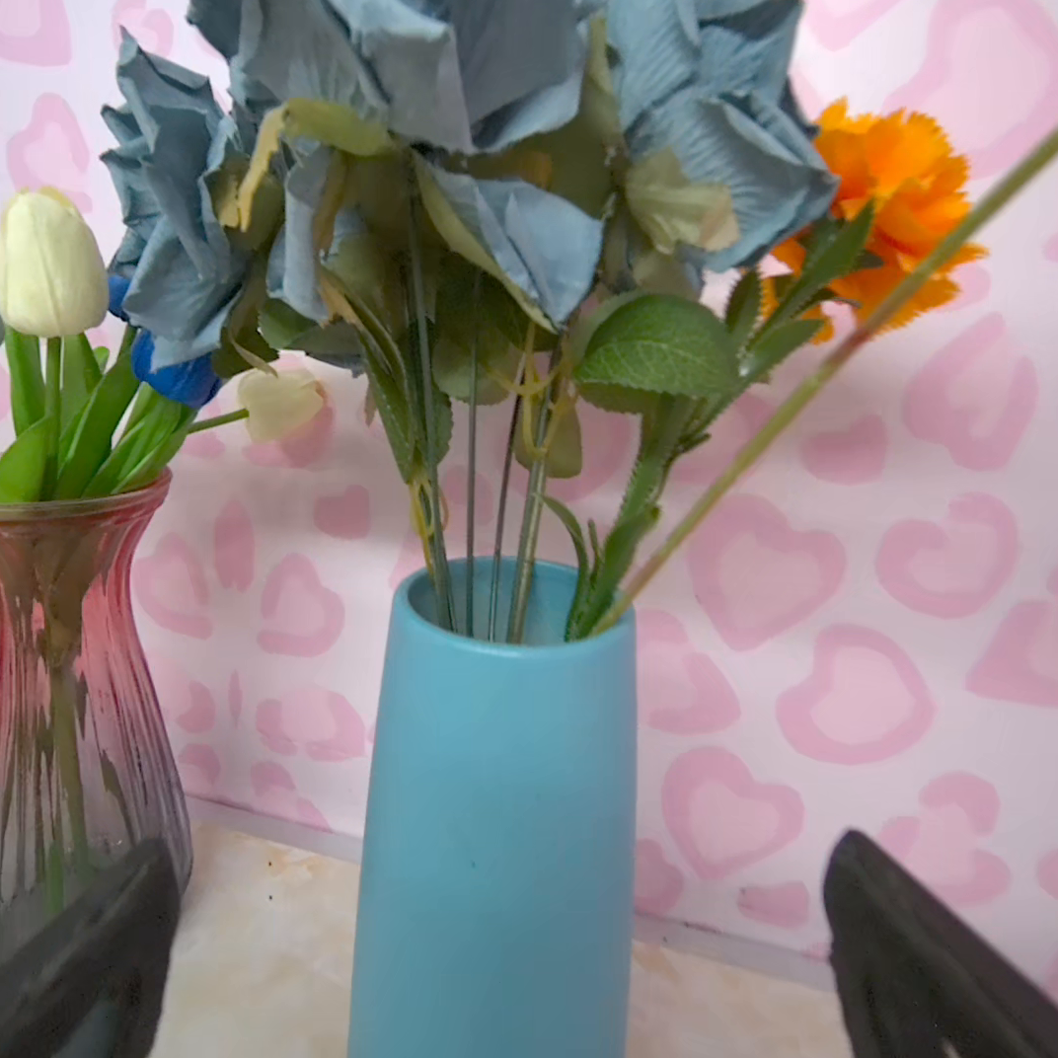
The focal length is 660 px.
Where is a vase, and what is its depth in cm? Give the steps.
Pixel: (492, 954)
Opposite edges: (366, 818), (634, 835)
Span in the image = sqrt((634 - 366)**2 + (835 - 818)**2) = 269 px
True span ~ 7.8 cm
Distance = focal length * true span / span in the image = 660 * 7.8 / 269 = 19.1 cm
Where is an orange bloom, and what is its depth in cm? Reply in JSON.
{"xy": [893, 161], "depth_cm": 17.3}
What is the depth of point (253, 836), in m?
0.396
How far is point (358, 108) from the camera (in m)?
0.136
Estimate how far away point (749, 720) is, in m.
0.351
